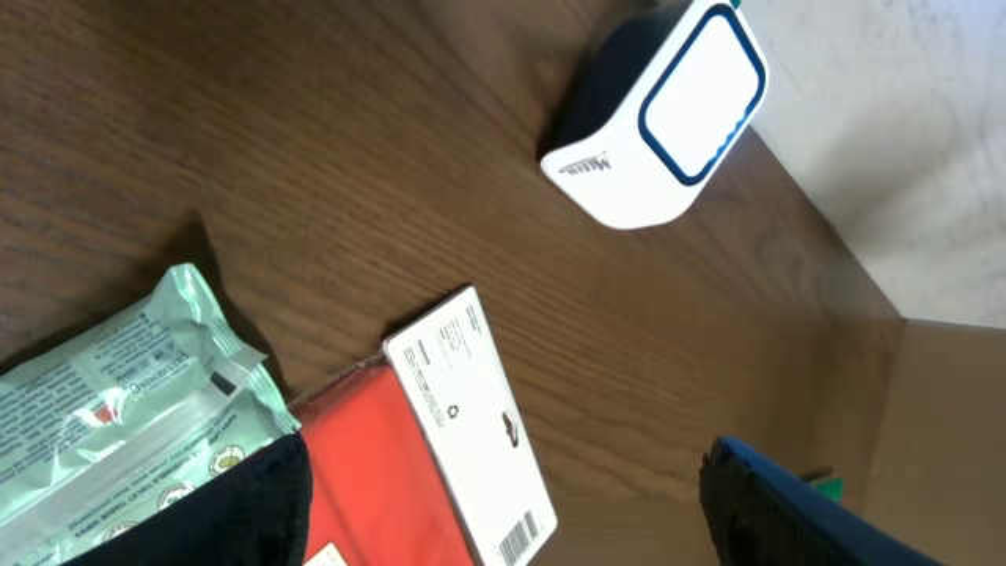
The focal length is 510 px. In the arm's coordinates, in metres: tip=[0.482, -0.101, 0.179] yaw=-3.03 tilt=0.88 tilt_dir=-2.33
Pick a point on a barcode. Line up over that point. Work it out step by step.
Barcode: pixel (519, 540)
Spot straight below the gripper: (253, 382)
Offset right in the picture ≈ 0.168 m
Offset up in the picture ≈ -0.115 m
Picture right, in the arm's axes = (cos(yaw), sin(yaw)) = (cos(-3.03), sin(-3.03)) = (-0.994, -0.111)
Picture up, in the arm's axes = (-sin(yaw), cos(yaw)) = (0.111, -0.994)
Move = offset right · picture right + offset up · picture up = 0.168 · (-0.994, -0.111) + (-0.115) · (0.111, -0.994) = (-0.180, 0.096) m
Goal = tip + move = (0.482, -0.101) + (-0.180, 0.096) = (0.302, -0.005) m
Length of the move = √((-0.180)² + 0.096²) = 0.204 m
Already lined up (within 0.02 m)? 0.204 ≥ 0.02, so no
